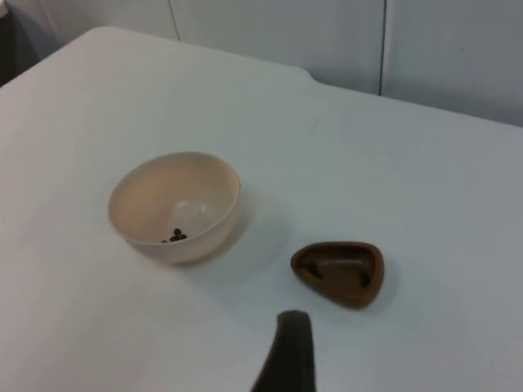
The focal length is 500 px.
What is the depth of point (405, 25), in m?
0.679
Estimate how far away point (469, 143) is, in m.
0.646
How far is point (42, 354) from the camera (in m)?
0.499
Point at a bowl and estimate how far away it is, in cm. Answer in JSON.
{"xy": [185, 192], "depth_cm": 61.5}
